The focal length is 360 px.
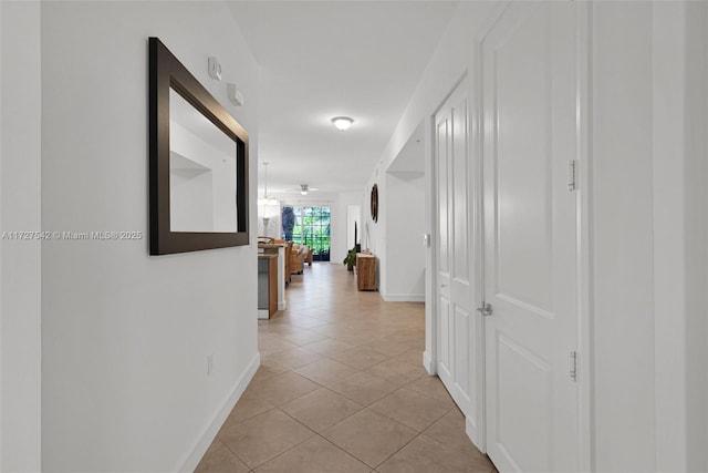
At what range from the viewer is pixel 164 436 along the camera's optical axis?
1449 millimetres

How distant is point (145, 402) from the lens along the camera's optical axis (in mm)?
1330

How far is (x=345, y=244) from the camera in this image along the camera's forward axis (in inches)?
518

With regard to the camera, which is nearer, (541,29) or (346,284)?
(541,29)

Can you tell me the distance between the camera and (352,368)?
3.05 metres

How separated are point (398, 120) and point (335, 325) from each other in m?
2.69

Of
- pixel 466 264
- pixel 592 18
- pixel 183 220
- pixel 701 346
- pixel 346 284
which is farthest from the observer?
pixel 346 284

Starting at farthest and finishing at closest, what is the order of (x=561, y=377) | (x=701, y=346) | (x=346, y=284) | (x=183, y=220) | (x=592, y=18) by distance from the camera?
(x=346, y=284) > (x=183, y=220) > (x=561, y=377) > (x=592, y=18) > (x=701, y=346)

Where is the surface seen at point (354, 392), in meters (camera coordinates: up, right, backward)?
(-1.13, 0.00, -2.57)

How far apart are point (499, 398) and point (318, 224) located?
40.6 feet

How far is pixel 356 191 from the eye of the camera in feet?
40.7

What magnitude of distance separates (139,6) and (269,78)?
202cm

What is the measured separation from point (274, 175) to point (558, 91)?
8100mm

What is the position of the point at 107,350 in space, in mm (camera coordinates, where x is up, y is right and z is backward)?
(-358, -773, -1118)

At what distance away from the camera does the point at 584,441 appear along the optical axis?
1061mm

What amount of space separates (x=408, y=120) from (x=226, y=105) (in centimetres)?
217

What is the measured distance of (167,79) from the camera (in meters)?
1.43

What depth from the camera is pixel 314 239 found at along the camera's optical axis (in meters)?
14.0

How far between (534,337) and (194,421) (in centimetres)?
161

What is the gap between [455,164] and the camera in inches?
91.2

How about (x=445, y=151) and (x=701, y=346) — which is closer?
(x=701, y=346)

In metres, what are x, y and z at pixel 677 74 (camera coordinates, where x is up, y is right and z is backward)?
(0.33, 0.67, -0.74)
